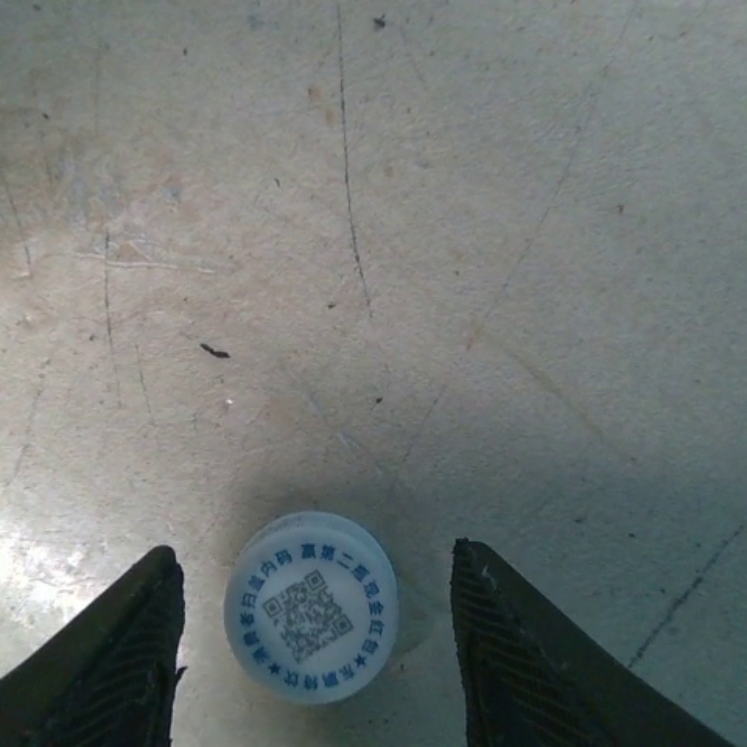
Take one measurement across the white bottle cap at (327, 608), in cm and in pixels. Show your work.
Physical size ≈ 2.9 cm
Edges: (224, 608), (397, 608)
Size in pixels = 397 − 224 = 173 px
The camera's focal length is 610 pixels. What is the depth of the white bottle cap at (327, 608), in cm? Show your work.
Depth = focal length × physical size ÷ size in pixels = 610 × 2.9 ÷ 173 = 10.2 cm
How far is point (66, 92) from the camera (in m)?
0.121
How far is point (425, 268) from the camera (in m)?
0.115
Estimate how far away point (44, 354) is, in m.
0.118
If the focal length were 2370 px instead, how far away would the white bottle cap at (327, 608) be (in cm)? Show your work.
Depth = focal length × physical size ÷ size in pixels = 2370 × 2.9 ÷ 173 = 39.7 cm
